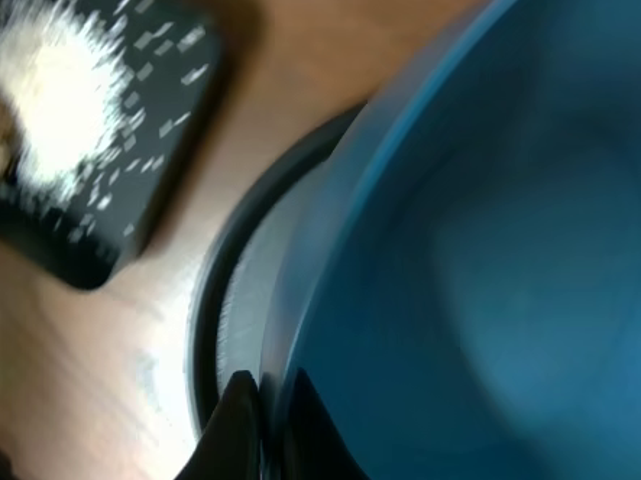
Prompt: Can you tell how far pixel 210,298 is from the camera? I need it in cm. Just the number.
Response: 29.5

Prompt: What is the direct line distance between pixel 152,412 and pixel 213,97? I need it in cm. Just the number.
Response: 22.6

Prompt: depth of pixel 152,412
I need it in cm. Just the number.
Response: 33.1

